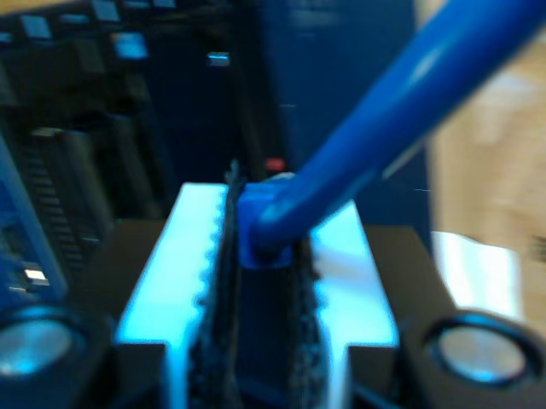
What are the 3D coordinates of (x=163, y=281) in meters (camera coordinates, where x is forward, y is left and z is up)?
(0.078, 0.017, -0.012)

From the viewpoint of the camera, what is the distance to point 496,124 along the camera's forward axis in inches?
10.45

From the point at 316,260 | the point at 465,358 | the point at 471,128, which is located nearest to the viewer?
the point at 465,358

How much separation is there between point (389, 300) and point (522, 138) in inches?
8.70

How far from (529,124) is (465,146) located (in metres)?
0.035

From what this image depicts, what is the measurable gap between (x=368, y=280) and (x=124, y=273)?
0.122 ft

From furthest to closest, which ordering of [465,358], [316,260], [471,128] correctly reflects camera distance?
[471,128], [316,260], [465,358]

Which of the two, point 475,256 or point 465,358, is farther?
point 475,256

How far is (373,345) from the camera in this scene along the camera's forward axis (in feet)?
0.217

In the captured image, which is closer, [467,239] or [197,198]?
[197,198]

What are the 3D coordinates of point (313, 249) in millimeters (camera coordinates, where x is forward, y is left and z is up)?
(86, -6, -8)

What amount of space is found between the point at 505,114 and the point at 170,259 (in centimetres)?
22.8

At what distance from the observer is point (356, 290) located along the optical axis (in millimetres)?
77

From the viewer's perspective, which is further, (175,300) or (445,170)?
(445,170)

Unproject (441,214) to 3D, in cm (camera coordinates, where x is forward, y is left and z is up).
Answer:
(31.8, -9.9, -0.7)

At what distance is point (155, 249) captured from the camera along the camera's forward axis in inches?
3.37

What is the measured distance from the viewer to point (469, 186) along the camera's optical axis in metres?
0.294

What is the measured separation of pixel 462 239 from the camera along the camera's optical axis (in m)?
0.317

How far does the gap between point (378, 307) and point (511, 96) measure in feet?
0.721

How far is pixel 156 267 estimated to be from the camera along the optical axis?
0.081 meters

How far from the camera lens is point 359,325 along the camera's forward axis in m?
0.070

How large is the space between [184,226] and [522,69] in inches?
8.50

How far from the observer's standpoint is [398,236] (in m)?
0.091
